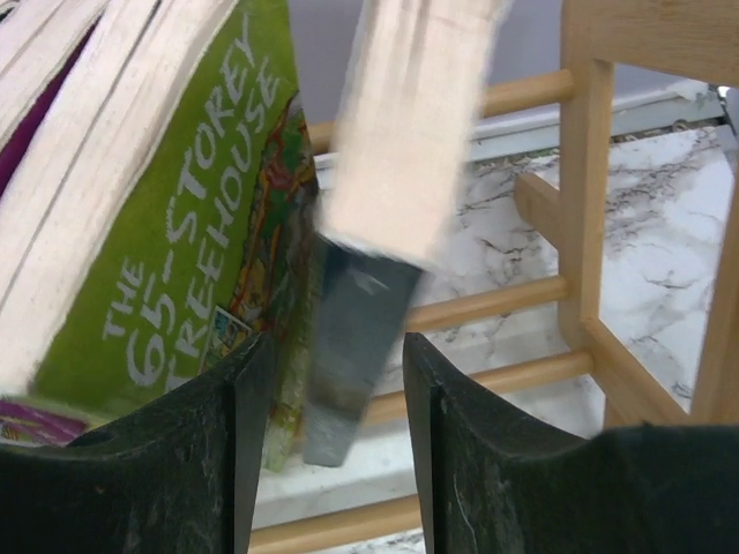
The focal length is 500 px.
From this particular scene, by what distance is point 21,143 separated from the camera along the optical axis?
108mm

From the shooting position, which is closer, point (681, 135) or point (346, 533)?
point (346, 533)

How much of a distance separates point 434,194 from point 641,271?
0.992 ft

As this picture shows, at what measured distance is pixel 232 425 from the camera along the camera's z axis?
0.097 metres

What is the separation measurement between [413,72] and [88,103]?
75 millimetres

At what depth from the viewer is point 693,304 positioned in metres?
0.337

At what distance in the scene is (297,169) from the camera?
0.190 metres

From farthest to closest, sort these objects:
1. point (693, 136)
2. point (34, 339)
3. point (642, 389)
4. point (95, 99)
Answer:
point (693, 136)
point (642, 389)
point (95, 99)
point (34, 339)

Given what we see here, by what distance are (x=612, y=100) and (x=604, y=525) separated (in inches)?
9.57

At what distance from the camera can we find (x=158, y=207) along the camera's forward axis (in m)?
0.115

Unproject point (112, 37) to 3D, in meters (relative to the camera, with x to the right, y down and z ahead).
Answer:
(-0.064, -0.060, 0.123)

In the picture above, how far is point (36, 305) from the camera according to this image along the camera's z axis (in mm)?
91

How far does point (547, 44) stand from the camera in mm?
314

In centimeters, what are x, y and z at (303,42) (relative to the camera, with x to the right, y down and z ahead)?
(-3.7, -13.0, 27.6)

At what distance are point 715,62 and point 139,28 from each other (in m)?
0.170

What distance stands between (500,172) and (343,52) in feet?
0.481

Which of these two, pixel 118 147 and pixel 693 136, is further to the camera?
pixel 693 136

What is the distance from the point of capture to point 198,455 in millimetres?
76

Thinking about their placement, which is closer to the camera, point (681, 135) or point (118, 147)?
point (118, 147)

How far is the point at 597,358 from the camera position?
0.281 meters

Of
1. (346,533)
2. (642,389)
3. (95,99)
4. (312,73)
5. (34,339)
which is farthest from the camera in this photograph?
(312,73)

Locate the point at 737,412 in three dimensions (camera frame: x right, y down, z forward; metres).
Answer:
(0.130, 0.048, 0.178)

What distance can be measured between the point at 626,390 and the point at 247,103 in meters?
0.227
